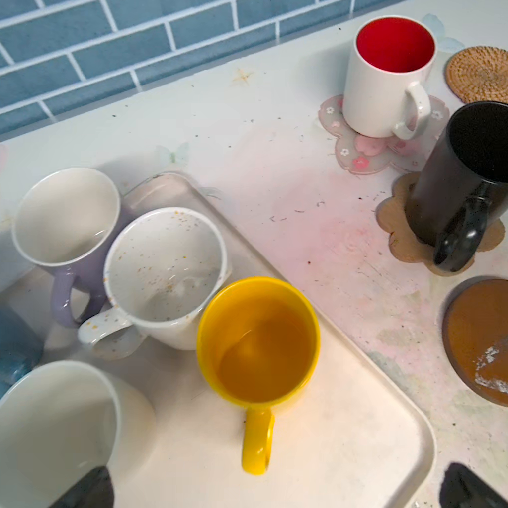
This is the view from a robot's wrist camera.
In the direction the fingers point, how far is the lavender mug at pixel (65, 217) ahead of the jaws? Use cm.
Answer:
24.8
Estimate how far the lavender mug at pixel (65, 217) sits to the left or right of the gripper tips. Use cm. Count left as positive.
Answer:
+20.2
